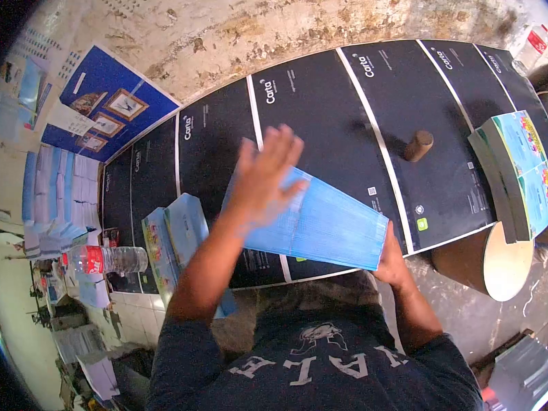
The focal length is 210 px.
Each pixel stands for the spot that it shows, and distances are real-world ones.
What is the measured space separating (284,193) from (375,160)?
24.8cm

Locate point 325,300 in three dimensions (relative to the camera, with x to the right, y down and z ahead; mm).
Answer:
(117, 223, 451)

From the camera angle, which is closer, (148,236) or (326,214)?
(326,214)

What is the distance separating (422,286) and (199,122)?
1400mm

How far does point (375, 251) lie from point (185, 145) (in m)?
0.60

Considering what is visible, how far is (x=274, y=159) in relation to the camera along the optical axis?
1.047 ft

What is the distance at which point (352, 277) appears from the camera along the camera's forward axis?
0.47 metres

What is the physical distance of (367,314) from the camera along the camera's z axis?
0.41m

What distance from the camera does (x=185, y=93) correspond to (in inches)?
23.47

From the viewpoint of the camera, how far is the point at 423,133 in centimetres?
30.2

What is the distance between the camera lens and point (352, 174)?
17.51 inches

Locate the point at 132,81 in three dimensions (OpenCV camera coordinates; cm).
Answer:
(-44.6, -37.5, 45.7)

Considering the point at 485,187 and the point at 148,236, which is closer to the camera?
the point at 485,187

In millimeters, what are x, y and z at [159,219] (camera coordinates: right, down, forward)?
(-323, 37, 531)

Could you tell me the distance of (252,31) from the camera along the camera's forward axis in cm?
41.8

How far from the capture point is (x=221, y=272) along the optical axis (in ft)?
1.05

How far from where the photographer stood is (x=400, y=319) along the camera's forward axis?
32.1 centimetres

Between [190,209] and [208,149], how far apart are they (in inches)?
7.52

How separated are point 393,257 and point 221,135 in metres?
0.52

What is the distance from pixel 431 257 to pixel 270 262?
1.05 m
